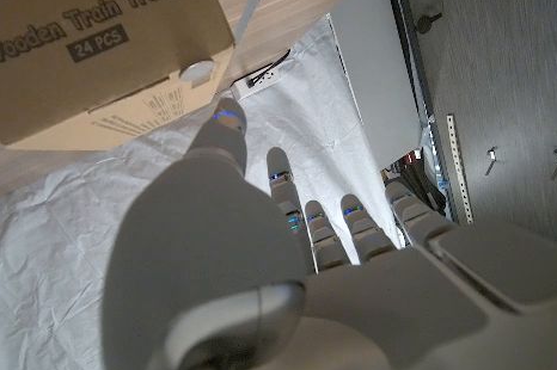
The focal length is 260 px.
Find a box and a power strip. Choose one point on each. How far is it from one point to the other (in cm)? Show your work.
Box: pixel (87, 56), depth ~ 14.8 cm
Power strip: pixel (244, 91), depth ~ 77.3 cm
Offset in the image plane ~ 22.5 cm
Depth offset = 77.3 - 14.8 = 62.5 cm
Straight-line distance = sqrt(offset in the image plane**2 + depth offset**2) = sqrt(22.5**2 + 62.5**2) = 66.4 cm
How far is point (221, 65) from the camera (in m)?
0.19
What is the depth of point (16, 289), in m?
0.74
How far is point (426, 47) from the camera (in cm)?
155.0
